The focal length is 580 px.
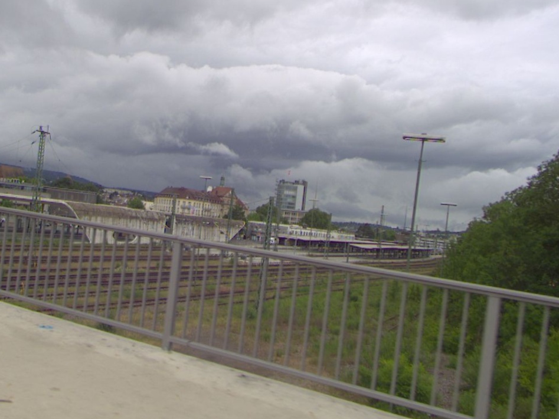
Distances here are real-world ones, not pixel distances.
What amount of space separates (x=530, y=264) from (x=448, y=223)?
40.0ft

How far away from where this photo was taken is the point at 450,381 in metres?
40.2

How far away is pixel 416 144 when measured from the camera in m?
25.0

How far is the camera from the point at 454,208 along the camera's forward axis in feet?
213

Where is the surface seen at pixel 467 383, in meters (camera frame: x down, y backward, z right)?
(9.94, -37.09, 10.89)

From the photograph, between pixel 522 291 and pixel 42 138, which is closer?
pixel 522 291

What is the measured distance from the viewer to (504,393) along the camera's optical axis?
36.9 meters

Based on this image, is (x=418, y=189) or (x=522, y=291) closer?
(x=418, y=189)

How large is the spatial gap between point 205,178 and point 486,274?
30.0 meters

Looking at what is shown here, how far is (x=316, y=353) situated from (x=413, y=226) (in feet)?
66.5

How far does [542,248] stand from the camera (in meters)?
53.5

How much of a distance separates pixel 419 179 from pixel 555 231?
3521 cm

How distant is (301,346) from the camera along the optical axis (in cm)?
4587

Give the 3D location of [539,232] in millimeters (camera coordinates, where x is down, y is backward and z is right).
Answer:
(2093, -59977, 23920)

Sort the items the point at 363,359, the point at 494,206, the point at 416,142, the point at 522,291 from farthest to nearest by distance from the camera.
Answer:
the point at 494,206 > the point at 522,291 > the point at 363,359 > the point at 416,142

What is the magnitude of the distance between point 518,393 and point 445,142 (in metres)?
19.5

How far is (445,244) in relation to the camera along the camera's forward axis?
6500cm

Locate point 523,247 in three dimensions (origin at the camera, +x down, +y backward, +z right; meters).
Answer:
(3.16, -54.56, 20.45)

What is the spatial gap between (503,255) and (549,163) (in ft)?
50.5

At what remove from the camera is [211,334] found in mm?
44447

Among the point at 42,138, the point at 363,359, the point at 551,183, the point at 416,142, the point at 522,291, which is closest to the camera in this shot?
the point at 416,142

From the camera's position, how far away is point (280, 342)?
45.9 meters

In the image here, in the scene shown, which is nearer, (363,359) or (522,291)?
(363,359)
